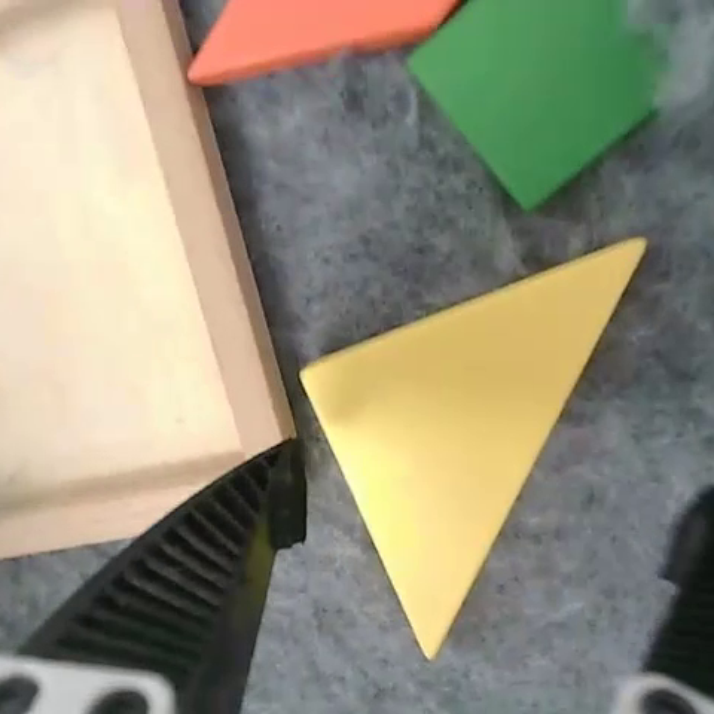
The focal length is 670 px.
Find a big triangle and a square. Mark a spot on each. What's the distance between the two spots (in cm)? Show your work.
Big triangle: pixel (461, 430), depth ≈ 13.2 cm
Square: pixel (534, 89), depth ≈ 11.7 cm
Difference in the image plane ≈ 6.2 cm
Depth difference = 13.2 - 11.7 = 1.5 cm
Total distance = √(difference in the image plane² + depth difference²) = √(6.2² + 1.5²) = 6.4 cm
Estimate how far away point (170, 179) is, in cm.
13.7
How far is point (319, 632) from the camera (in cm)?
15.9
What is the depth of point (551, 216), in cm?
12.9
